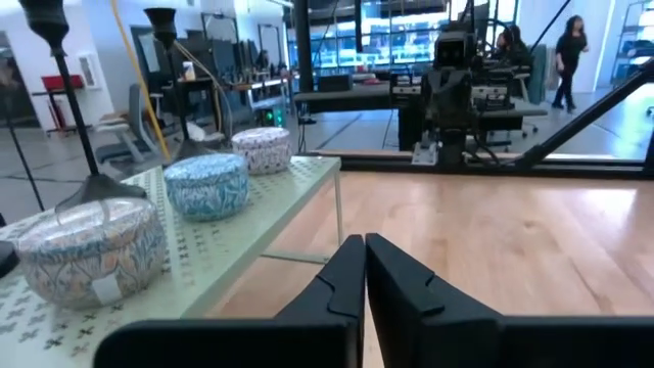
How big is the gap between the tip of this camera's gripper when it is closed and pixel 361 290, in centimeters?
4.1

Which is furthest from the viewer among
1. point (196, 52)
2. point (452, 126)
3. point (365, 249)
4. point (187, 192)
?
point (196, 52)

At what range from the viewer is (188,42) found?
14.092 feet

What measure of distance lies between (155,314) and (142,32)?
5.47m

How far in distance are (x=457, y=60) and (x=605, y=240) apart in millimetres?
326

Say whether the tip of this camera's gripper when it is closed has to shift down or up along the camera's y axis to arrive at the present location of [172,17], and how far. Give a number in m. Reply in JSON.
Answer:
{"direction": "up", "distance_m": 0.196}

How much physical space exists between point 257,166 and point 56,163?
4883mm

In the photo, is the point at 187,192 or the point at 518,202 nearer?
the point at 187,192

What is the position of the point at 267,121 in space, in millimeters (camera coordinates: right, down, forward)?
(-877, -928, 4640)

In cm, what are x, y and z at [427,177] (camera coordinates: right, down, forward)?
(20.5, -2.1, 69.5)

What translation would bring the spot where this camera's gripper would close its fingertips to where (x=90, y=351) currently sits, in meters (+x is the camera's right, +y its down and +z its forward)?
(-0.108, 0.048, 0.024)

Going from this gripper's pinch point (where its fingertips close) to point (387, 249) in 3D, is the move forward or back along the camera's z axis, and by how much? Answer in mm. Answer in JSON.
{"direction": "back", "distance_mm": 19}

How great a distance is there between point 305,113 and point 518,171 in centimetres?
72.5

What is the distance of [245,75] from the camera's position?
187.73 inches

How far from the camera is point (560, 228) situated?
468 millimetres

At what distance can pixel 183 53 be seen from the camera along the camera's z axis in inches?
160.02

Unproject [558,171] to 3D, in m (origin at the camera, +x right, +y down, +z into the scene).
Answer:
(0.450, -0.032, 0.646)

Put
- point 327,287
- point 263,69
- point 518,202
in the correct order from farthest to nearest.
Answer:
point 263,69 > point 518,202 > point 327,287

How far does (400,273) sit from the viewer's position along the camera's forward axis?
0.07 m

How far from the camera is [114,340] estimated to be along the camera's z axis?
0.118ft

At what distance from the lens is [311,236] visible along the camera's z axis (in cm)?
49.1

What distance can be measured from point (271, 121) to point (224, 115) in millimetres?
632

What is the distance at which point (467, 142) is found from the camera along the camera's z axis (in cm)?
75.2

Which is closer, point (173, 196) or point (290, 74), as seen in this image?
point (173, 196)

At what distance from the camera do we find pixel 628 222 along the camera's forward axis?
1.545 ft

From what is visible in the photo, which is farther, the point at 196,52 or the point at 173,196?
the point at 196,52

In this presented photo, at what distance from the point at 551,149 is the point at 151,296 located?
71.3 cm
